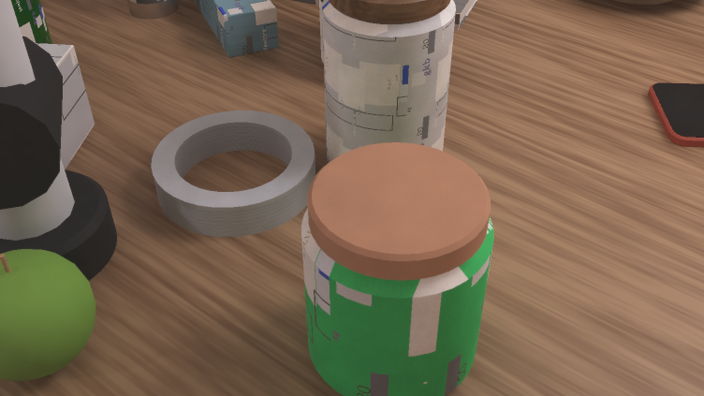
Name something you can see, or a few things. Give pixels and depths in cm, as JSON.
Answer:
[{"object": "jar", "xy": [387, 55], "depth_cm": 42.3}]

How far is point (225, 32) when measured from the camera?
0.622 metres

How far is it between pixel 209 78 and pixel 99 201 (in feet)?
0.660

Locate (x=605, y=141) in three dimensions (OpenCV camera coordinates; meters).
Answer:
(0.183, -0.041, 0.541)

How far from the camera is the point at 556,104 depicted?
1.899 feet

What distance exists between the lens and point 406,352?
1.097ft

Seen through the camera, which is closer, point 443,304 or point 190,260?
point 443,304

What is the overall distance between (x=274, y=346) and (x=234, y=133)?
0.594 ft

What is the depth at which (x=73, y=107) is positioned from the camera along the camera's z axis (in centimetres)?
52.2

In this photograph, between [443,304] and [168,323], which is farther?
[168,323]

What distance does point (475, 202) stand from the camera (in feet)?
1.074

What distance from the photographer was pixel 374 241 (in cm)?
30.9

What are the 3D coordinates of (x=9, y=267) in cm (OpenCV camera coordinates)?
(-16.3, 3.3, 36.0)

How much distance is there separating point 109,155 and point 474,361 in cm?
29.6

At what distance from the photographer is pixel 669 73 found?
24.17 inches

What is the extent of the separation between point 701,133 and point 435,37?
0.234 m

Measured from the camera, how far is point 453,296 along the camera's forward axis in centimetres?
32.0
